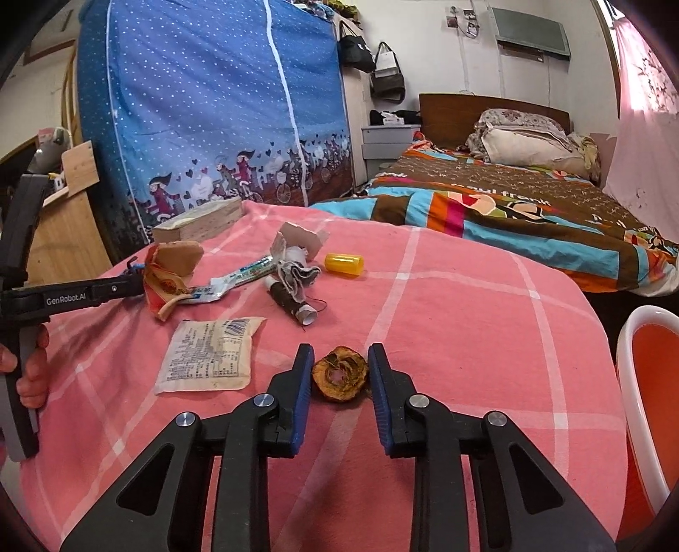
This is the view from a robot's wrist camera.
the dried rind near (x=339, y=378) breadth ... 2.5 cm
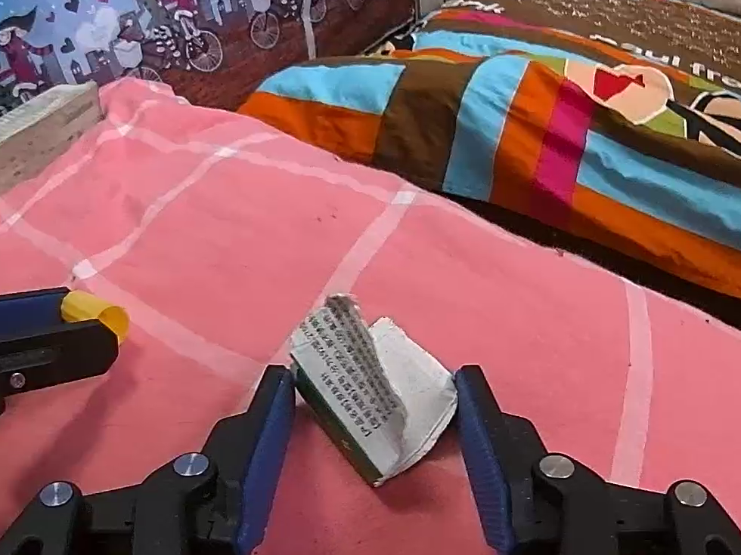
the torn carton scrap near (x=372, y=388) breadth ... 4.4 cm
